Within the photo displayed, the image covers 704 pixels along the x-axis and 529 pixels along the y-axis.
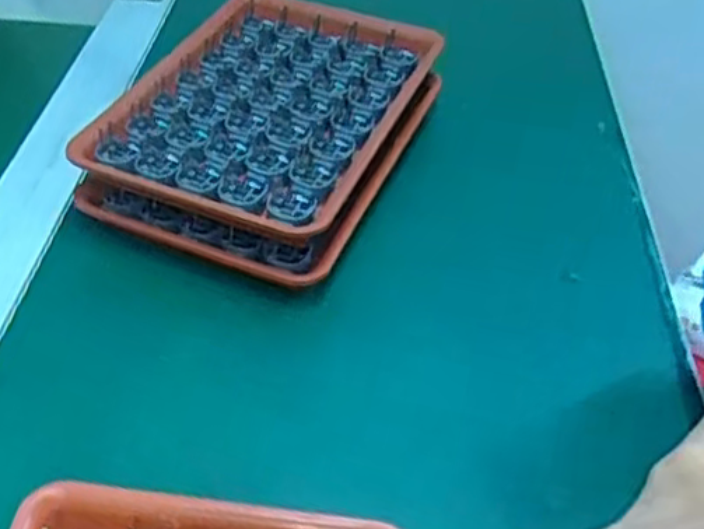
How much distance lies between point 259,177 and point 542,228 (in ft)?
0.577

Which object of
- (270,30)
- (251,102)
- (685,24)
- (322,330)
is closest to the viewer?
(322,330)

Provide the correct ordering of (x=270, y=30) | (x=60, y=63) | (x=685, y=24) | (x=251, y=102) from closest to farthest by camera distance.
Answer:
(x=251, y=102) → (x=270, y=30) → (x=60, y=63) → (x=685, y=24)

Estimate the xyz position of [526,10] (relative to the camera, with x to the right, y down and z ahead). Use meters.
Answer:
(0.162, -0.239, 0.814)

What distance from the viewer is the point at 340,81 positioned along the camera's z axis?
21.32 inches

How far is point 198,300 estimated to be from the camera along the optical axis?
0.462 m

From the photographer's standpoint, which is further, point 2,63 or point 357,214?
point 2,63

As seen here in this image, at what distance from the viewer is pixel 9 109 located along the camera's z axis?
867 millimetres

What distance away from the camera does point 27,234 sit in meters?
0.471

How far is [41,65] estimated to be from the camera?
0.784m

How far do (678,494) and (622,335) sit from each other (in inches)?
7.01

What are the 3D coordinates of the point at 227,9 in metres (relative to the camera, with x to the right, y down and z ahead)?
(-0.086, -0.177, 0.577)

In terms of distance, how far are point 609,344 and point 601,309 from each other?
2.4cm

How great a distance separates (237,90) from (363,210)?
116mm

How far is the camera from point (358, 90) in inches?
21.24

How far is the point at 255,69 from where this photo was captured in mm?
547

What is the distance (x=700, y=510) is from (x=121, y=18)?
58.9cm

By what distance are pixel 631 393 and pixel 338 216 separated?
0.170m

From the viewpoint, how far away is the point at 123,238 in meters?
0.468

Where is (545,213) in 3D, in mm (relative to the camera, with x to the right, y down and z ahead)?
(117, -32, 542)

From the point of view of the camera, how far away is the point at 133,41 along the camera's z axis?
2.260ft

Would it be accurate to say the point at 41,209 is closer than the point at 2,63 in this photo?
Yes

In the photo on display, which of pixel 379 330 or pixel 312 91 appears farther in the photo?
pixel 312 91
